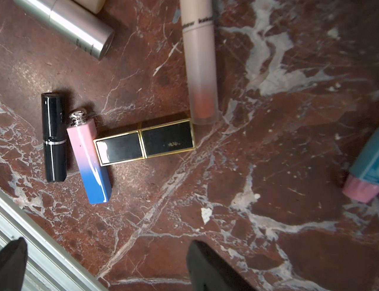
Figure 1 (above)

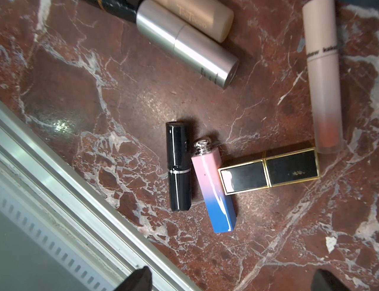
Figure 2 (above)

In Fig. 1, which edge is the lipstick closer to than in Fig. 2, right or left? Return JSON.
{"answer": "left"}
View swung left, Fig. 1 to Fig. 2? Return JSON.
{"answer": "yes"}
